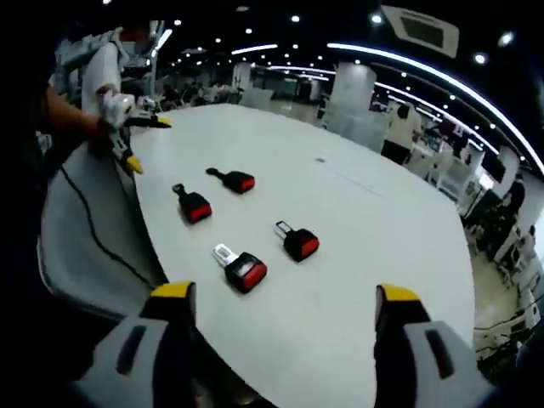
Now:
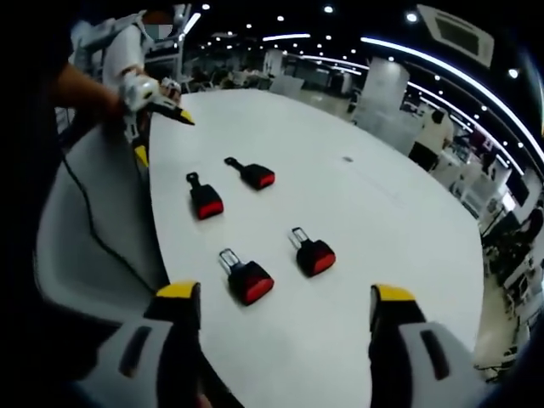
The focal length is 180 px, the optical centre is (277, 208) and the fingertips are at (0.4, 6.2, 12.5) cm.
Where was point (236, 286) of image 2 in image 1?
[232, 275]
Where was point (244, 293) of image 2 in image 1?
[241, 281]
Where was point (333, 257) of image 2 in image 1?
[317, 241]
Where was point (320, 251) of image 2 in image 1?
[305, 237]
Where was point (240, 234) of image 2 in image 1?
[229, 231]
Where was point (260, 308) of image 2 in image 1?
[257, 294]
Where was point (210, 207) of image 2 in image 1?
[199, 211]
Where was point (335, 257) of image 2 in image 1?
[318, 241]
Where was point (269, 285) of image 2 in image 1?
[263, 272]
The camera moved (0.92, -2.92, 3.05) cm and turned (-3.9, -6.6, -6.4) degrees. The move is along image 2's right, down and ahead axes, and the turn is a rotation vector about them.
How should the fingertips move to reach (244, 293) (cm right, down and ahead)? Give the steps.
In image 1: (241, 281)
Lens distortion: too large to triangulate
Depth by eye ≈ 19.6 cm
Right of the camera ≈ -4.0 cm
Down from the camera ≈ 10.3 cm
From the fingertips = (right, down, depth) − fingertips = (-4.0, 10.3, 19.6) − (0.4, 6.2, 12.5) = (-4.4, 4.1, 7.1) cm
Between the fingers? no
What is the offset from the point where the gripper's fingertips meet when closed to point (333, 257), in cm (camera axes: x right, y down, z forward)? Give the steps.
In image 1: (317, 241)
Lens distortion: too large to triangulate
Depth by eye ≈ 25.2 cm
Right of the camera ≈ 8.3 cm
Down from the camera ≈ 7.3 cm
From the fingertips = (right, down, depth) − fingertips = (8.3, 7.3, 25.2) − (0.4, 6.2, 12.5) = (7.9, 1.1, 12.7) cm
Between the fingers? no
